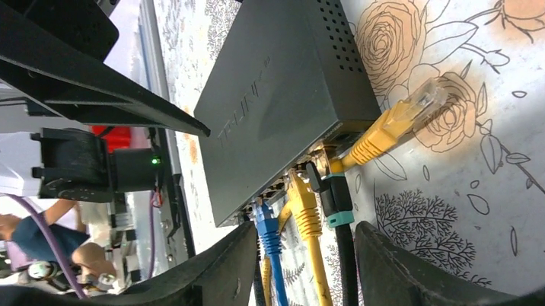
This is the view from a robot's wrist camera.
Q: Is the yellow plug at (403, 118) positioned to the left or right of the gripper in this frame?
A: right
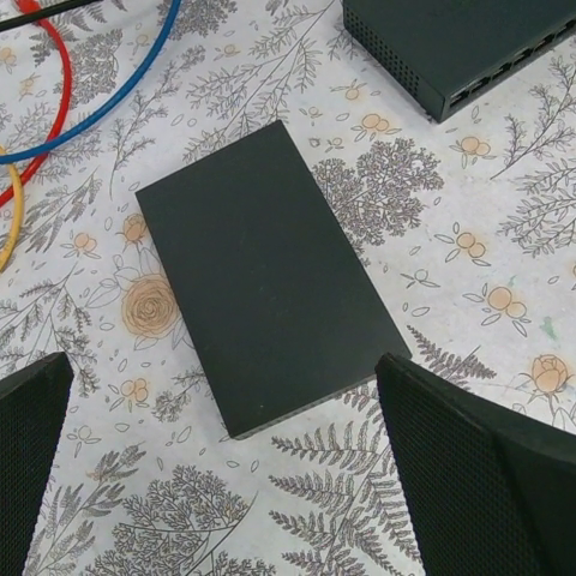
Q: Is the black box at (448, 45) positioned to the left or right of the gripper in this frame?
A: right
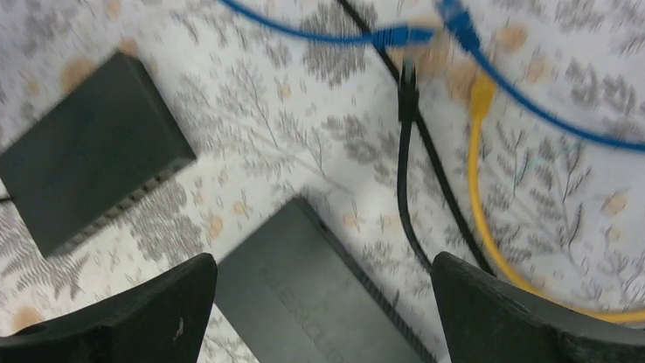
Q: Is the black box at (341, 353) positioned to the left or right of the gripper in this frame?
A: right
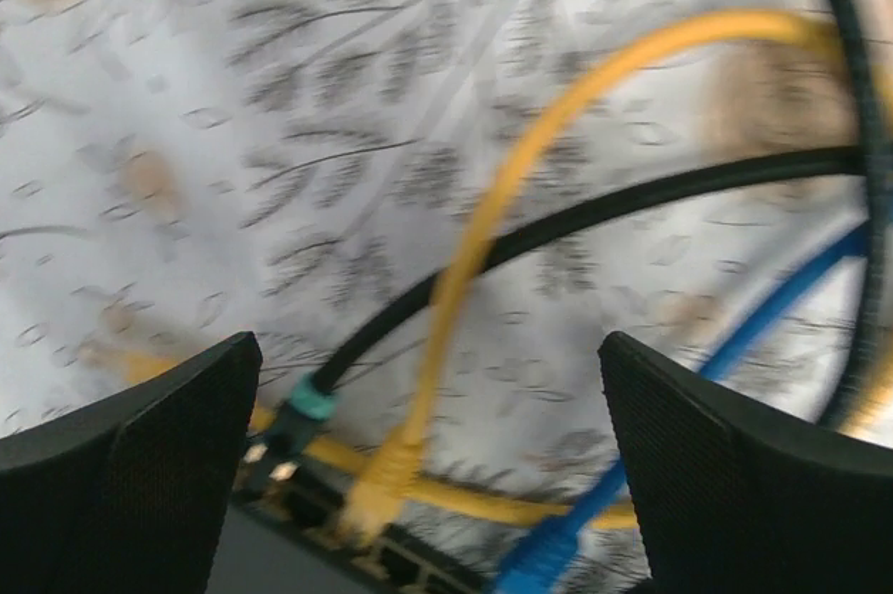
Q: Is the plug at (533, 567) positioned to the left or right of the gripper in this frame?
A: right
